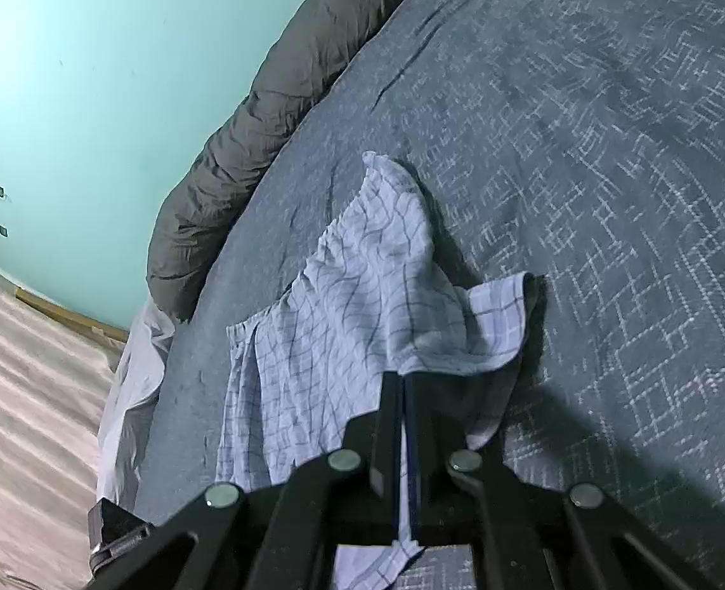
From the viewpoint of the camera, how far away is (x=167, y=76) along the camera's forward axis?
3.325 ft

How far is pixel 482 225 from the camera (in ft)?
0.657

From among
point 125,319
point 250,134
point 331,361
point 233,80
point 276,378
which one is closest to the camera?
point 331,361

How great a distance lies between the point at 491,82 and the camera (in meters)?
0.242

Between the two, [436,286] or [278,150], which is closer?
[436,286]

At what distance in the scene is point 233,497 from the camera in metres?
0.070

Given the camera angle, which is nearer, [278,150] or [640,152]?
[640,152]

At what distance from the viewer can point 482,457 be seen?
0.077 m

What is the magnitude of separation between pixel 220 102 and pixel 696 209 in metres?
1.298

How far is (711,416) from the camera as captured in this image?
7.0cm

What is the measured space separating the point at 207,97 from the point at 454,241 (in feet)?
3.923

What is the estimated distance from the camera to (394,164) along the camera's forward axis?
0.288m

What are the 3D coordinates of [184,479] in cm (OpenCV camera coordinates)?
(-29.4, 29.7, 53.7)

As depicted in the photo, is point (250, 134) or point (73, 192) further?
point (73, 192)

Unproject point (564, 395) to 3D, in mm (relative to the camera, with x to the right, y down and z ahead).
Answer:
(71, 37, 123)

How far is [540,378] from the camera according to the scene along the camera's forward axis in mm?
136

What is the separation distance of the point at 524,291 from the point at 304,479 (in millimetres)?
120

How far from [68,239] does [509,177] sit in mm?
1942

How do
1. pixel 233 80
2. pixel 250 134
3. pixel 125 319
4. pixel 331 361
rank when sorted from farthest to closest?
pixel 125 319
pixel 233 80
pixel 250 134
pixel 331 361

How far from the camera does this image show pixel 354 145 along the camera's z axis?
0.450 metres

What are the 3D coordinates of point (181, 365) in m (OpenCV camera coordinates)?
(-0.484, 0.187, 0.948)

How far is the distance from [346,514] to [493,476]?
0.102ft

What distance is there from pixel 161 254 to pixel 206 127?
45.2 cm
